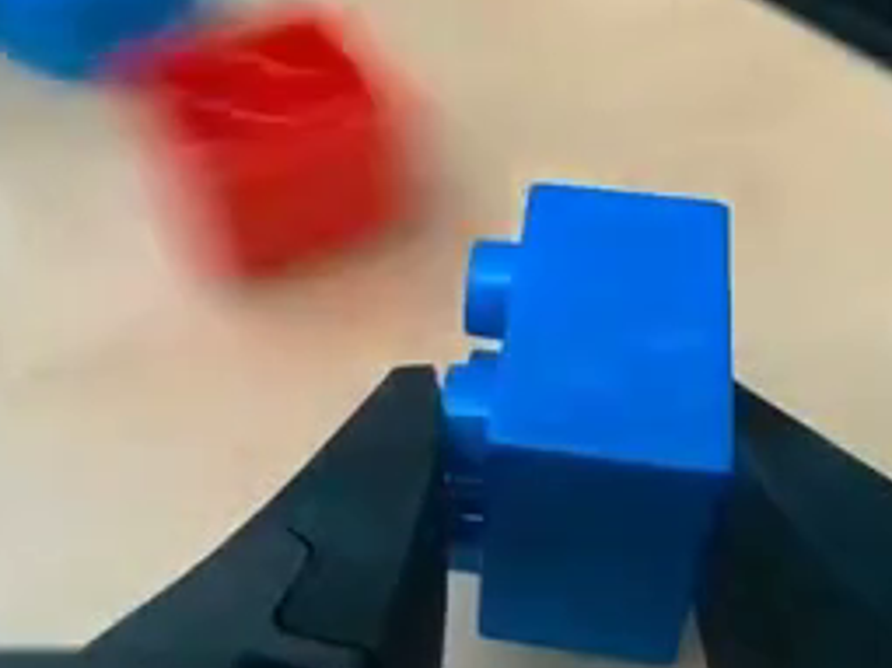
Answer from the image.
Which side of the red cube at column 271, row 110 do I nudge, right or left, so it ends up closer to the middle of the image?
A. right B. left

B

Should a planner that only sees the left half of the picture be able to grasp the red cube at column 271, row 110?
A. yes B. no

A

